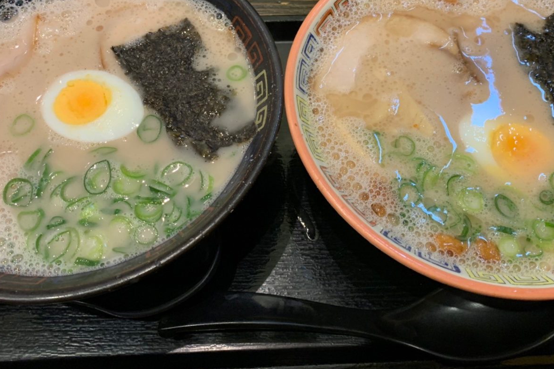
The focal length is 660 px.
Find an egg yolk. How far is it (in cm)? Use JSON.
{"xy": [521, 149], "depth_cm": 35.8}
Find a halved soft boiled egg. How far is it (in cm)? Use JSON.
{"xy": [92, 106], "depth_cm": 35.8}
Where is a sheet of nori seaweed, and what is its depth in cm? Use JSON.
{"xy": [179, 87], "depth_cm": 36.4}
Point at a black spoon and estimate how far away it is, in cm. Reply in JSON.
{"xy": [404, 326], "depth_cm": 32.6}
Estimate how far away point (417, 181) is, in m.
0.348
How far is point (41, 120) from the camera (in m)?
0.355
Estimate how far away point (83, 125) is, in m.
0.356
